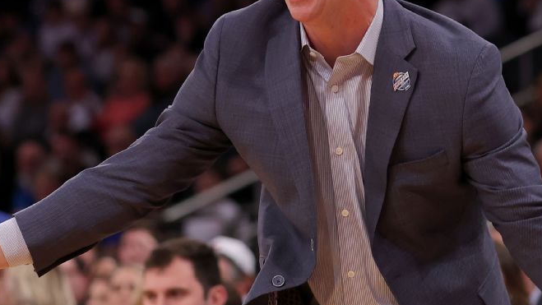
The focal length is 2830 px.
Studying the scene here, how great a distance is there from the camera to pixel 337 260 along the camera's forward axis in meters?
6.47

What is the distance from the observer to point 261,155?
6449mm

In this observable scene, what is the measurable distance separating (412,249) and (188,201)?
1512cm

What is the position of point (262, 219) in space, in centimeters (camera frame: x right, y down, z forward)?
(-2, 16, 668)

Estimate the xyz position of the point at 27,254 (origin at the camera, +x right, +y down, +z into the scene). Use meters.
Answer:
(-0.54, 0.23, 6.29)

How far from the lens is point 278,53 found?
6.58 metres

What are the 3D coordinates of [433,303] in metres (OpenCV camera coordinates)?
(0.36, 0.33, 6.26)

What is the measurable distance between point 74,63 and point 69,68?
0.08 meters

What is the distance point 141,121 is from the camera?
2302 centimetres

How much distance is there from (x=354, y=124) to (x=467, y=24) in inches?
650

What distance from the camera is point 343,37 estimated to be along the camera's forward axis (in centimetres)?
658

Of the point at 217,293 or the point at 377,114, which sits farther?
the point at 217,293

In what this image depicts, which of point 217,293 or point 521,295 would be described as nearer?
point 217,293

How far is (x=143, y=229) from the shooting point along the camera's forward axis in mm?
17634

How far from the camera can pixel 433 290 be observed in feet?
20.6

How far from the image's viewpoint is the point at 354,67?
653 cm

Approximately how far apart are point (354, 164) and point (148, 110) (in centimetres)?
1694

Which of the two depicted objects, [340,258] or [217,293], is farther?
[217,293]

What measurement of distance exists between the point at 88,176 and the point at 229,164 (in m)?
15.7

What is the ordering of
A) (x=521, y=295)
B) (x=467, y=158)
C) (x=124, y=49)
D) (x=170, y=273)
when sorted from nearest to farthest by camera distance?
(x=467, y=158) → (x=170, y=273) → (x=521, y=295) → (x=124, y=49)

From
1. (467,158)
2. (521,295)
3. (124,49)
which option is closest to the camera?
(467,158)

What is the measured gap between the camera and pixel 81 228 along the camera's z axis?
6.33m

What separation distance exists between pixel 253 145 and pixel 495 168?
619 mm
